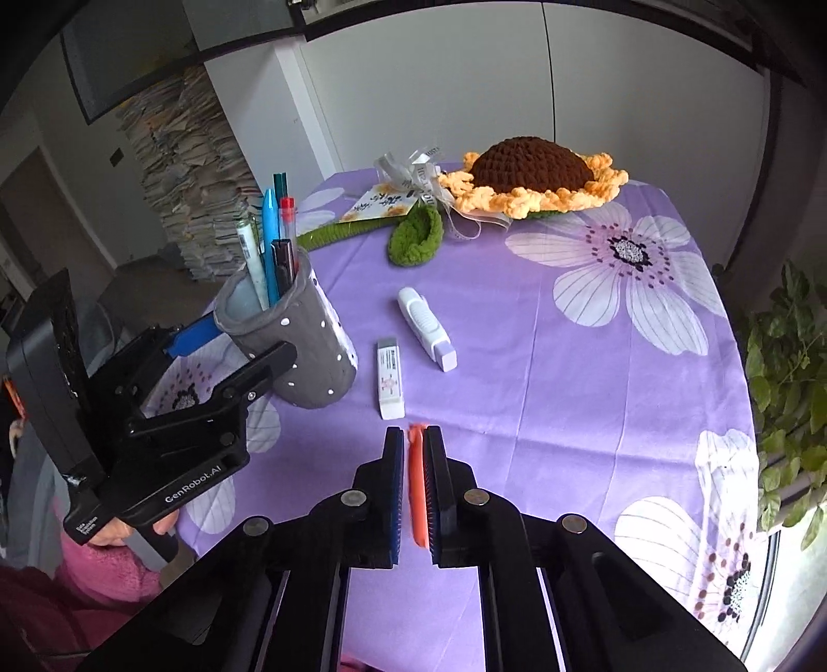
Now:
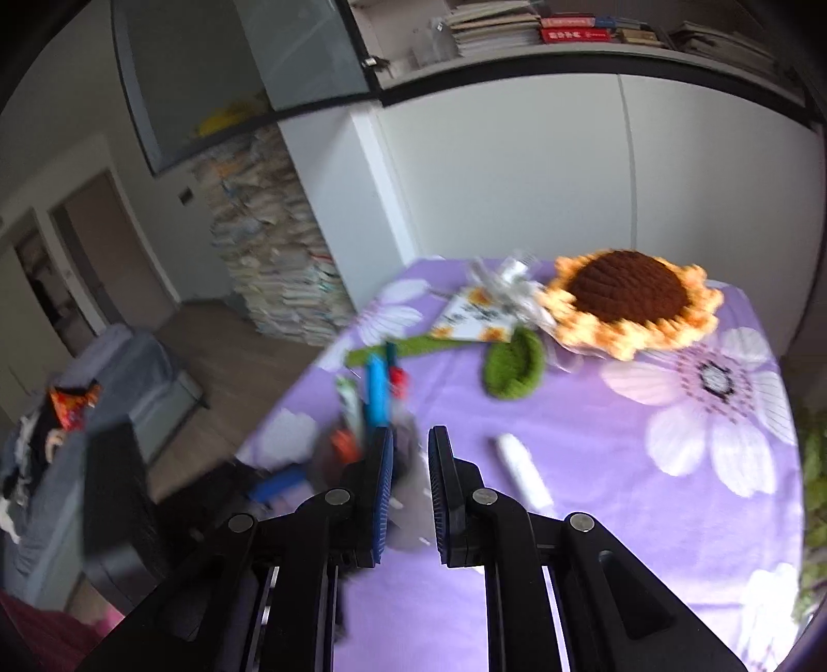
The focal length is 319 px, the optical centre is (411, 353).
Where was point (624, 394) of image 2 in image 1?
[528, 258]
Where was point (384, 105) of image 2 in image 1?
[308, 38]
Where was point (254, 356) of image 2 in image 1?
[191, 303]
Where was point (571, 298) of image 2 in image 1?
[471, 177]
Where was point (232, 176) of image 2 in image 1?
[162, 126]
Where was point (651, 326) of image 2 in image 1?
[547, 192]
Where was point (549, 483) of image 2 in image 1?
[453, 332]
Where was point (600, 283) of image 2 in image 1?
[497, 161]
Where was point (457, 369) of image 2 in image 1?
[364, 249]
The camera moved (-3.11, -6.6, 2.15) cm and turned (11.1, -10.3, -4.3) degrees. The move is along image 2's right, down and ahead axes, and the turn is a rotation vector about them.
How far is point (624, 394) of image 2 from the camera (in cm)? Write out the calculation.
Match in image 1: (528, 258)
Lens distortion: too large to triangulate
Depth ≈ 24.7 cm
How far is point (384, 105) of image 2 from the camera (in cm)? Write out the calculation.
Match in image 1: (308, 38)
Lens distortion: too large to triangulate
Depth ≈ 56.7 cm
